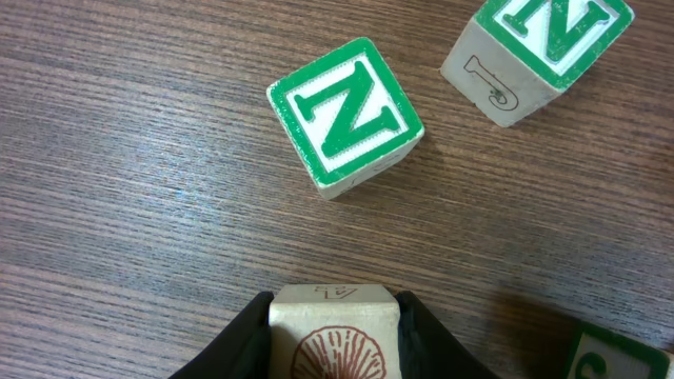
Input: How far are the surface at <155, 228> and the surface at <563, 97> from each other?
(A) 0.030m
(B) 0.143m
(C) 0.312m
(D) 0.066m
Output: (B) 0.143m
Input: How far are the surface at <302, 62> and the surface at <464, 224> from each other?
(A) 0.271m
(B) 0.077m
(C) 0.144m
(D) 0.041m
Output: (B) 0.077m
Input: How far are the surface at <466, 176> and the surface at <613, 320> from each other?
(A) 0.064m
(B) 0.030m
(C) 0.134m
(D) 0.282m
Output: (A) 0.064m
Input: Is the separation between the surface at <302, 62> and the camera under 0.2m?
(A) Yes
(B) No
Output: (A) Yes
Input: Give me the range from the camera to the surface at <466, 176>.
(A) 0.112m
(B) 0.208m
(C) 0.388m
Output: (A) 0.112m
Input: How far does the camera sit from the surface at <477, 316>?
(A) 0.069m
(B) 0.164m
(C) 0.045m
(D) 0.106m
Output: (D) 0.106m
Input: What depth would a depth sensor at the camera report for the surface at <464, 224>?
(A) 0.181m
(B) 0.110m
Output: (B) 0.110m
